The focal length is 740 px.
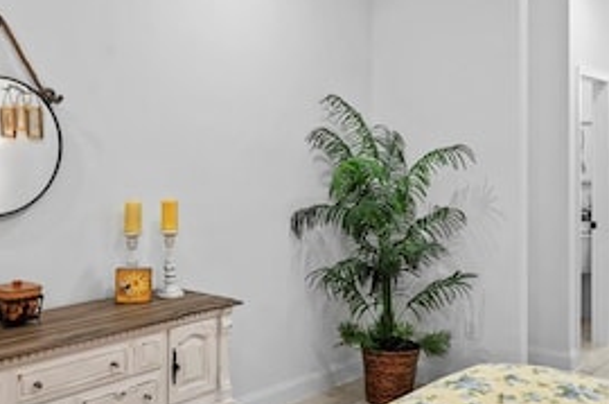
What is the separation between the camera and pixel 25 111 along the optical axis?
10.1ft

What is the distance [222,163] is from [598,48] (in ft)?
10.1

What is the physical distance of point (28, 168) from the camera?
122 inches

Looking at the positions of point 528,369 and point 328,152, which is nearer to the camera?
point 528,369

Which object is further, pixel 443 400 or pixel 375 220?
pixel 375 220

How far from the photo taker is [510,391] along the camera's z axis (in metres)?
2.44

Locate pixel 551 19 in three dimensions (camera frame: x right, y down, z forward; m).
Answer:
(1.70, -1.26, 4.94)

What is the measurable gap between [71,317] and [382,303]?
2.04 metres

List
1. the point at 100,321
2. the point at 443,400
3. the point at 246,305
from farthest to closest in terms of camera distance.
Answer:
the point at 246,305
the point at 100,321
the point at 443,400

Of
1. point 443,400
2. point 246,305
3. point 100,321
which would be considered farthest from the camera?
point 246,305

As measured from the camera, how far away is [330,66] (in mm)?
4595

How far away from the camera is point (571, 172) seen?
4931 millimetres

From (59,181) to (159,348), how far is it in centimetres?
83

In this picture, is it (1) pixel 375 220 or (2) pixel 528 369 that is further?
(1) pixel 375 220

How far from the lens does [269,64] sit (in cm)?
418

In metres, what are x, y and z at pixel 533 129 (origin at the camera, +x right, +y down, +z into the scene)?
(1.62, -0.52, 5.12)

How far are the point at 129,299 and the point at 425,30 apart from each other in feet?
8.28

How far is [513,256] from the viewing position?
440 centimetres

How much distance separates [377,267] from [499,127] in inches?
43.9

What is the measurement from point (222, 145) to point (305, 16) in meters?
1.02

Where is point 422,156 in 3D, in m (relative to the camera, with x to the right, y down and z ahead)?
(0.76, -0.30, 4.68)

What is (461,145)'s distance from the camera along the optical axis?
452 cm

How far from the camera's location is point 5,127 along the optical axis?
302cm
